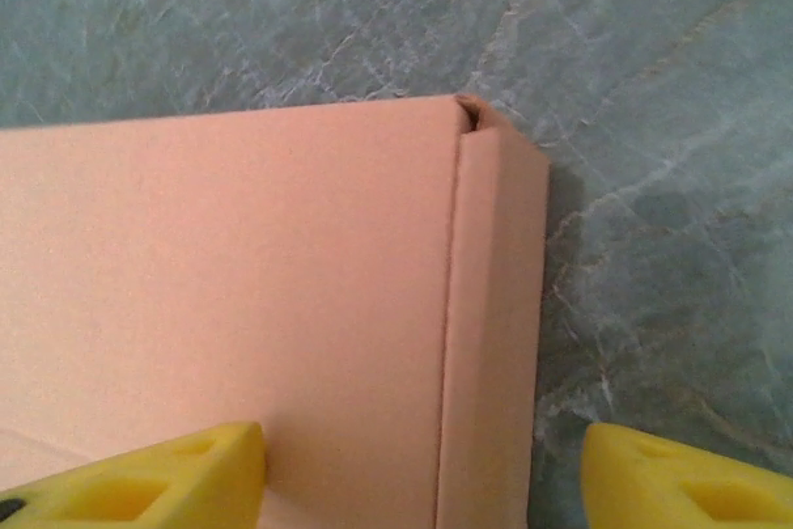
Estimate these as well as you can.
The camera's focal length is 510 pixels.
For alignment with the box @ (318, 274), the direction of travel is left.
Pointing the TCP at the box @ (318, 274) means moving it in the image up.
